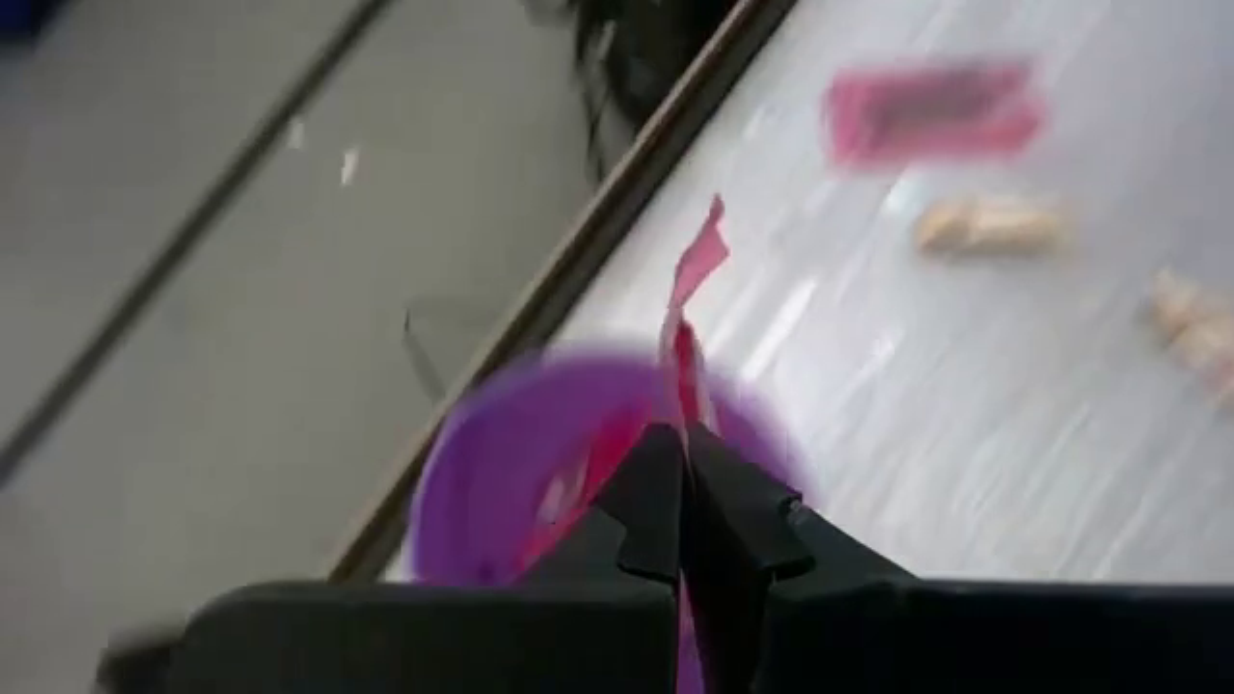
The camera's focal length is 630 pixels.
### I'm curious how long the pink-red packet at 936,112 is. Give it in millimetres. Format: JSON
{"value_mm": 116}

### Tell me how far into the scene the pink-red packet at 936,112 sits, measured from the camera. Give it in millimetres. Format: JSON
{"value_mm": 352}

